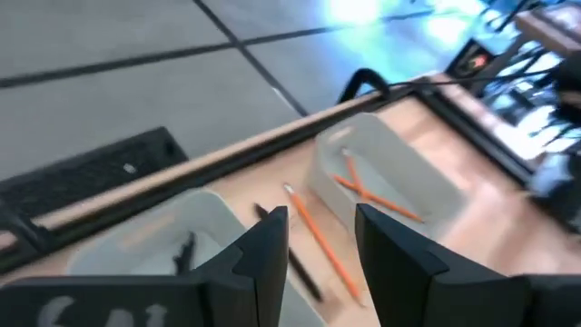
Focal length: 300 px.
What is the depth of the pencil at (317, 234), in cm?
39.0
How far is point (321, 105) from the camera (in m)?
1.94
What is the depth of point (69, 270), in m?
0.23
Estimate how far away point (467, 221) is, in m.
0.49
